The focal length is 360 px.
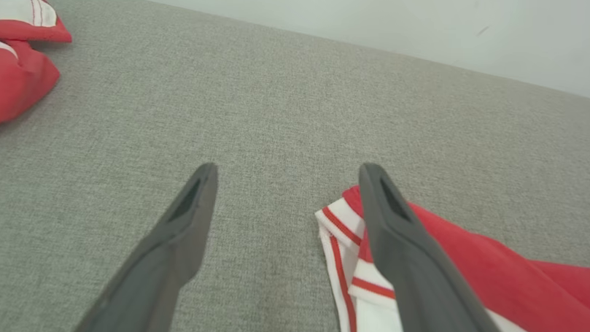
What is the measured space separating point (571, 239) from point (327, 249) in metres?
0.17

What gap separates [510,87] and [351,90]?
210 mm

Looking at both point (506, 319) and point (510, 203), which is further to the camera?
point (510, 203)

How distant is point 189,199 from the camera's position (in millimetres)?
92

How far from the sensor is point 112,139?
7.98 inches

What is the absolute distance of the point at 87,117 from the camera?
0.689 ft

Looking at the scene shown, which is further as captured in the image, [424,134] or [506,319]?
[424,134]

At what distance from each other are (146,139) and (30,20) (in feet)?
0.46

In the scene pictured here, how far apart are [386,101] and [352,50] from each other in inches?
3.83

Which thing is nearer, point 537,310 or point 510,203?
point 537,310

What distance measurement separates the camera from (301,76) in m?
0.29

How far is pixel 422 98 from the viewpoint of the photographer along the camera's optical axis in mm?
307

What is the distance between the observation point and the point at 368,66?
0.34m

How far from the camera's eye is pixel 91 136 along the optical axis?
0.20 m

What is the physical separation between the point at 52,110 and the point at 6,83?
0.106 feet

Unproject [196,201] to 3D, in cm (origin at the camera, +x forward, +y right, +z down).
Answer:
(9.0, -2.5, 0.9)

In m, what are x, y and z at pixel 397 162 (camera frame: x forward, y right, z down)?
(0.239, 0.068, -0.003)

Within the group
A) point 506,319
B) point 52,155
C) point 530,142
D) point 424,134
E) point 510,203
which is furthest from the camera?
point 530,142

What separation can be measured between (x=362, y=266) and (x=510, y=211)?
130 mm

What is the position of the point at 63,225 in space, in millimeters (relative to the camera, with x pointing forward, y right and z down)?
(165, -110, 28)

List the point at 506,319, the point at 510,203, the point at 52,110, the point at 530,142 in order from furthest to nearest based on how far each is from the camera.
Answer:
the point at 530,142 > the point at 510,203 > the point at 52,110 > the point at 506,319

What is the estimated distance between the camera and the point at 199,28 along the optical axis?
1.048 ft

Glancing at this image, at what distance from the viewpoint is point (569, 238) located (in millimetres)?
230
